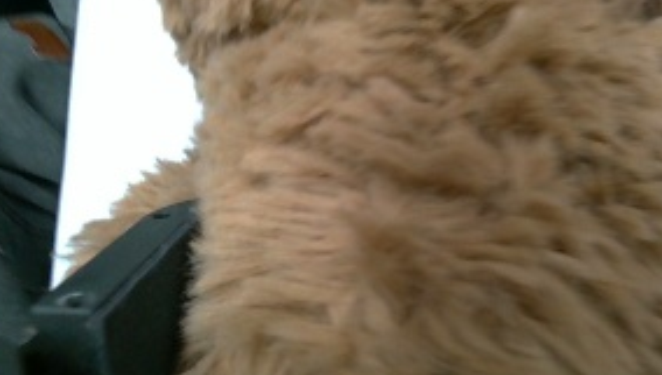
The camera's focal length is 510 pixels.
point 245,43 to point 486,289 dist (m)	0.06
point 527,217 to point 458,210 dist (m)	0.01
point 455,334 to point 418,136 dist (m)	0.03
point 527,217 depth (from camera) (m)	0.07
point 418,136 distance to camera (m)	0.07
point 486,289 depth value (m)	0.07
